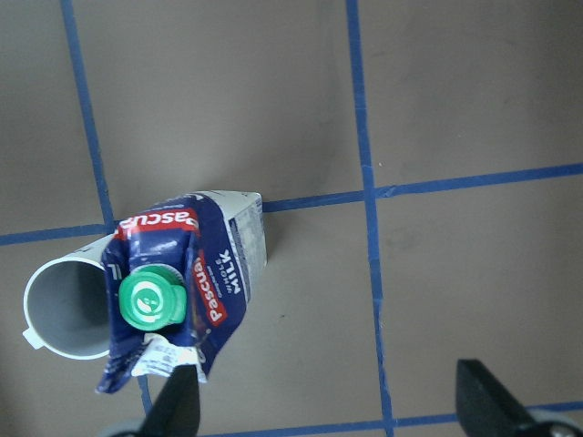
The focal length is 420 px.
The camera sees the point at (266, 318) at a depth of 42 cm.
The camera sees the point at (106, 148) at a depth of 39 cm.
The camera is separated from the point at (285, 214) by 40 cm.
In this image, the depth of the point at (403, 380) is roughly 43 cm.
